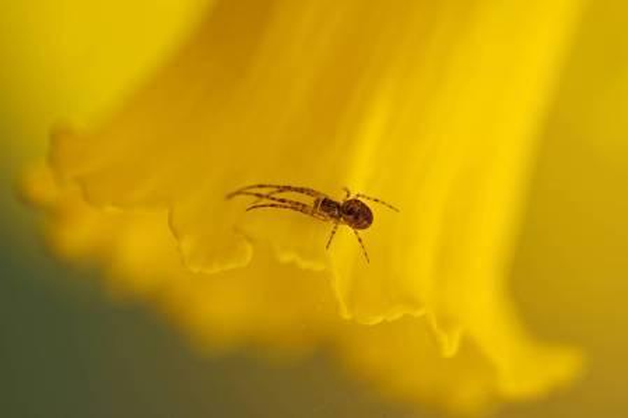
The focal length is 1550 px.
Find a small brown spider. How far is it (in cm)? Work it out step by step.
Position in the image: (318, 207)
Endpoints: (227, 195), (397, 211)
Apparent size = √((397 - 227)² + (211 - 195)²) = 171 px
Physical size ≈ 1.2 cm
Depth = focal length · physical size / apparent size = 1550 · 1.2 / 171 = 10.9 cm
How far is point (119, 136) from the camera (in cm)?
11.0
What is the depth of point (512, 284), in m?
0.111
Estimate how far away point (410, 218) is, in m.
0.109
